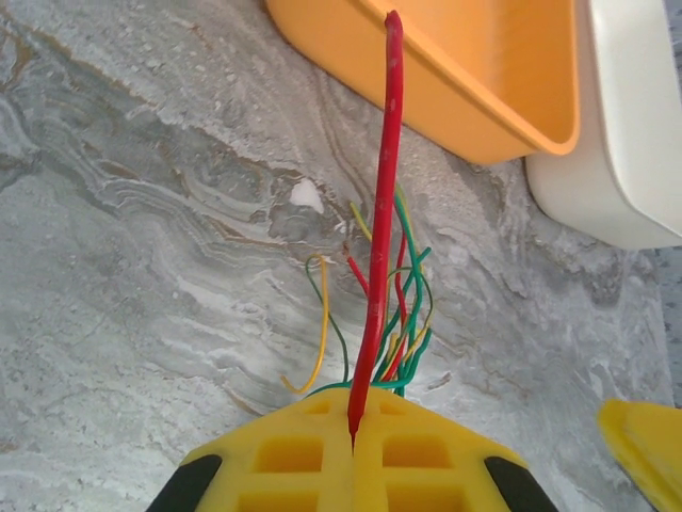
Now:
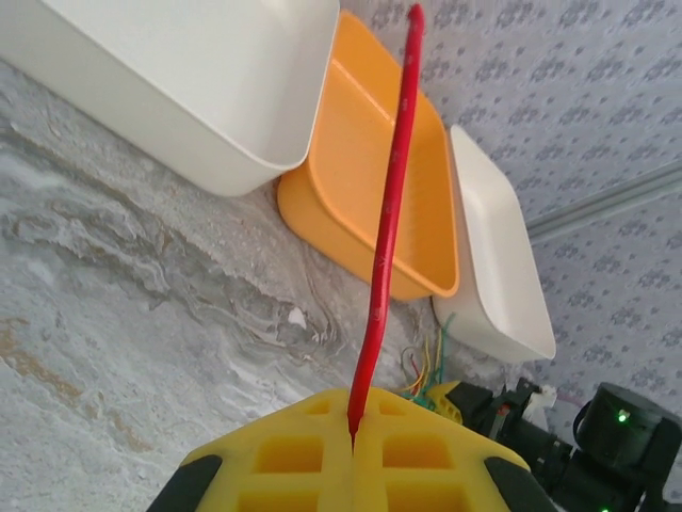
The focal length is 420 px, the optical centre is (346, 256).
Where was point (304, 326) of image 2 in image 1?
[320, 210]
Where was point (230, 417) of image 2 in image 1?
[183, 371]
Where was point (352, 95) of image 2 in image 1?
out of view
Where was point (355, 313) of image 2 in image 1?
[407, 184]
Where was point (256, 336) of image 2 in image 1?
[229, 230]
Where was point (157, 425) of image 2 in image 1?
[25, 403]
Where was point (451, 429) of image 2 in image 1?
on the gripper
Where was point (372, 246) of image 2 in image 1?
[434, 60]
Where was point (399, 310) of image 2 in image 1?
[476, 180]
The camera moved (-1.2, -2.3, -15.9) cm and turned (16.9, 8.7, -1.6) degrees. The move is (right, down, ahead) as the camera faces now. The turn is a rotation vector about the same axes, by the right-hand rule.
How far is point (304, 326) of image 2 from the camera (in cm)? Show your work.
Same point in image 1: (320, 210)
Lens distortion: small
Corrected for the turn = (320, 210) rotated by (-16.9, -8.7, 1.6) degrees = (253, 334)
Shift in x = 253 - 304 = -51 px
Pixels from centre = 253 - 346 = -93 px
Depth = (focal length × move right - pixels from centre × move ahead) / shift = (420 × (-1.2) - (-93) × (-15.9)) / (-51) = (-504 - 1478.7) / (-51) = -1982.7 / (-51) = 38.9 cm
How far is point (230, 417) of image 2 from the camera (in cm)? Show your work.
Same point in image 1: (183, 371)
Lens distortion: small
Corrected for the turn = (183, 371) rotated by (-16.9, -8.7, 1.6) degrees = (67, 531)
Shift in x = 67 - 230 = -163 px
Pixels from centre = 67 - 346 = -279 px
Depth = (focal length × move right - pixels from centre × move ahead) / shift = (420 × (-1.2) - (-279) × (-15.9)) / (-163) = (-504 - 4436.1) / (-163) = -4940.1 / (-163) = 30.3 cm
